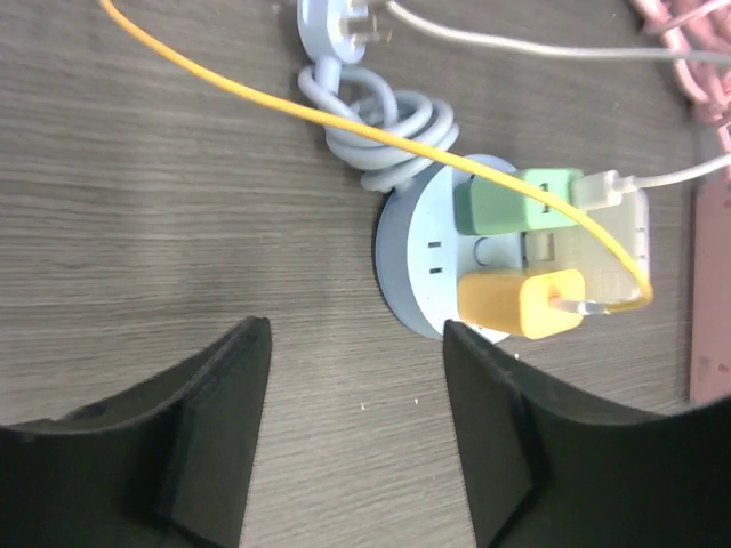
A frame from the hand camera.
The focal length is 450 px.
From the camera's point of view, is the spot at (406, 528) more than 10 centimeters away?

yes

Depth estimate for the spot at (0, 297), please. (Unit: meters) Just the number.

0.159

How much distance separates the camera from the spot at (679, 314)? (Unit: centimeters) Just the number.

38.7

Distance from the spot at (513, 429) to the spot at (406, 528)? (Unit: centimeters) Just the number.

20.2

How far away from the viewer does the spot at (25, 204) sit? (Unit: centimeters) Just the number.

16.2

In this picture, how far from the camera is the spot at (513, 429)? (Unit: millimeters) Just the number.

84

